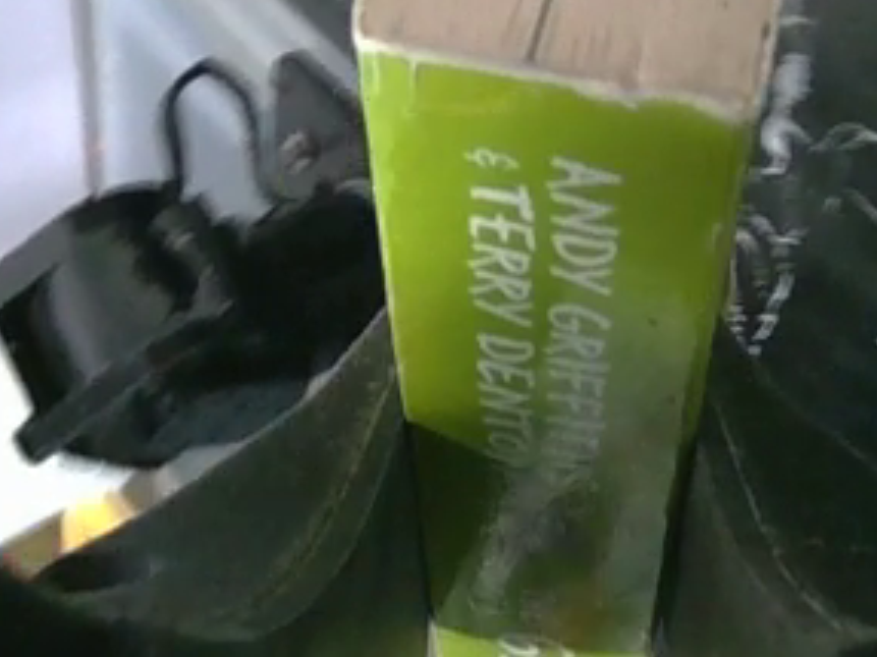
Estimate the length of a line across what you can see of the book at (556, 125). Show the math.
Physical span ~ 2.3 cm
Edge pixels: (364, 107), (748, 143)
Span in pixels = sqrt((748 - 364)**2 + (143 - 107)**2) = 386 px
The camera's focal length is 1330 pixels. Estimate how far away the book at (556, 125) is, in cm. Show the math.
Distance = focal length * physical span / span in pixels = 1330 * 2.3 / 386 = 7.9 cm
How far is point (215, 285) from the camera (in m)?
0.410
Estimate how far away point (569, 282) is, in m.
0.089
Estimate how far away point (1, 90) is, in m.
0.733
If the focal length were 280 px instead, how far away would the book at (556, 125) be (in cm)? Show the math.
Distance = focal length * physical span / span in pixels = 280 * 2.3 / 386 = 1.7 cm
